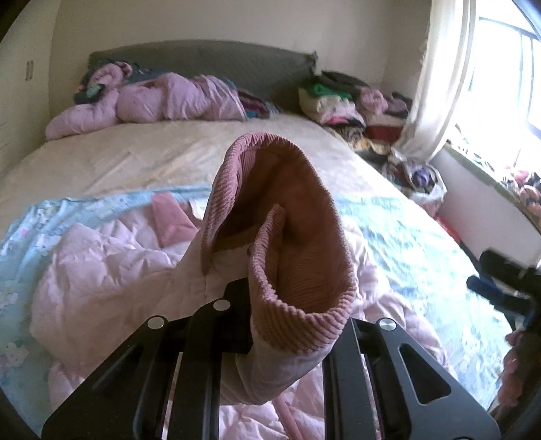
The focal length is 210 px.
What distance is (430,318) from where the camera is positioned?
0.916 ft

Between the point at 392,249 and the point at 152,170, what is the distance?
2.211ft

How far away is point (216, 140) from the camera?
82.9 centimetres

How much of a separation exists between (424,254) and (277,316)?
1.785ft

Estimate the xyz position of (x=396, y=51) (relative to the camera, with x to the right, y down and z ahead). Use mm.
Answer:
(1469, -1930, 1552)

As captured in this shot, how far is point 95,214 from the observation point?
1.146 ft

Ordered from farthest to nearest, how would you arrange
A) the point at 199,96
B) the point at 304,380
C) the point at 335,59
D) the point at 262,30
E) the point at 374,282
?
1. the point at 335,59
2. the point at 262,30
3. the point at 199,96
4. the point at 374,282
5. the point at 304,380

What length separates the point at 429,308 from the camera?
0.300m

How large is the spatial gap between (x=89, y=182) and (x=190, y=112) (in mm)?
760

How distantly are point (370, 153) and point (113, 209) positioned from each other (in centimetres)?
167.3

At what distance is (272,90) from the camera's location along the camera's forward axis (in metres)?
1.607

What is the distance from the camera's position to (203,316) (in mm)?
72

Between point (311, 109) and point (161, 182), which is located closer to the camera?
point (161, 182)

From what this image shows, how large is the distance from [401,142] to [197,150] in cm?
161.8

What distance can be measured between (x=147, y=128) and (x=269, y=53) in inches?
51.32

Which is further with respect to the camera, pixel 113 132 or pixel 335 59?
pixel 335 59

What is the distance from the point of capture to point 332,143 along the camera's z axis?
3.555 ft

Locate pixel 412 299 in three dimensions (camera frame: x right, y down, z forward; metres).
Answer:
(0.267, 0.152, 0.319)

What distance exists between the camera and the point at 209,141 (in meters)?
0.801

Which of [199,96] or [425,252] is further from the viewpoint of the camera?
[199,96]

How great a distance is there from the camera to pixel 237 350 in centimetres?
6.5

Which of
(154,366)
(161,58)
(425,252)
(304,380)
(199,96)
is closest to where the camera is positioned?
(154,366)

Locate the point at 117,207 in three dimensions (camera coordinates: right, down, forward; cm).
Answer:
(-33.6, -2.5, 38.2)
